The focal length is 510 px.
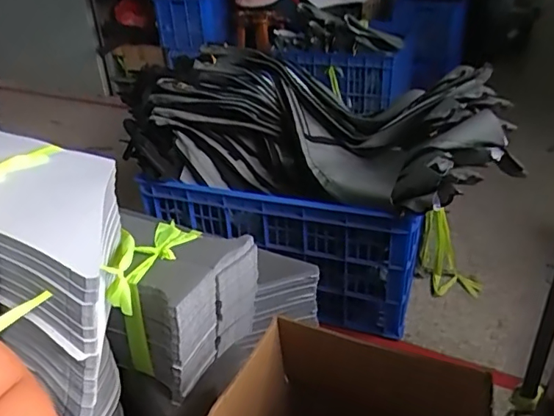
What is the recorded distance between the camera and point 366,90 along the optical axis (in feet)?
7.927

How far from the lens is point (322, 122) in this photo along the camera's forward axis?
4.869 feet

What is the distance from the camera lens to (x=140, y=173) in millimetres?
1468

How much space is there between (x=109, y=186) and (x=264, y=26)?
185.8 cm

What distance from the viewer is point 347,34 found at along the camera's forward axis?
2.174 metres

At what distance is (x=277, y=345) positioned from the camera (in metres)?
0.863

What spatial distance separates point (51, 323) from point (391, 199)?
0.820 meters

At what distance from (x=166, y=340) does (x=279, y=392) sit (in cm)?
22.2

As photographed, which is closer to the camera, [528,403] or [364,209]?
[528,403]

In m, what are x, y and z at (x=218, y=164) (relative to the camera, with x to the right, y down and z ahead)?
(-0.167, -0.125, 1.453)

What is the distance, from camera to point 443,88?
53.89 inches

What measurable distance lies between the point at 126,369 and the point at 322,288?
0.628 m

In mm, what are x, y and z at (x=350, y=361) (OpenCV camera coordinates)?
(118, 247, 815)

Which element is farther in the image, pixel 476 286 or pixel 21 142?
pixel 476 286

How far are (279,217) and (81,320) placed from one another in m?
0.764

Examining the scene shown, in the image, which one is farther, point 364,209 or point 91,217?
point 364,209

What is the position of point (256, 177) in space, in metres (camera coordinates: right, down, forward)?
(-0.061, -0.089, 1.485)

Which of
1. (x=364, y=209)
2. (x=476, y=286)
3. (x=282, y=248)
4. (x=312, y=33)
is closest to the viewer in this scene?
(x=364, y=209)

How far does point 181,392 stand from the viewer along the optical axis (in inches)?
35.10

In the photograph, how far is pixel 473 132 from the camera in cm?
123.9

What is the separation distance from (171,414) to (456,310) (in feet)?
3.436

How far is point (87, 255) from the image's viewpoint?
82.3 cm

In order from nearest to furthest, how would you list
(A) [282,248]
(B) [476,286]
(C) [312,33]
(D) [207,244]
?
(D) [207,244] < (A) [282,248] < (B) [476,286] < (C) [312,33]
